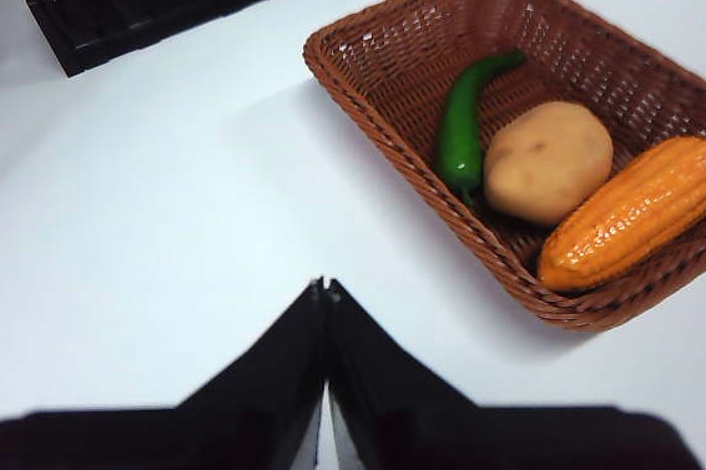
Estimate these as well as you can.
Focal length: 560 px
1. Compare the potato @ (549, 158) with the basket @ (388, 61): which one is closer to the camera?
Looks like the potato.
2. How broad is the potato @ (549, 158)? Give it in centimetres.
Somewhere near 8.2 cm.
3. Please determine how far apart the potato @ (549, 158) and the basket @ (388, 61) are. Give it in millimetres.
Somewhere around 172 mm.
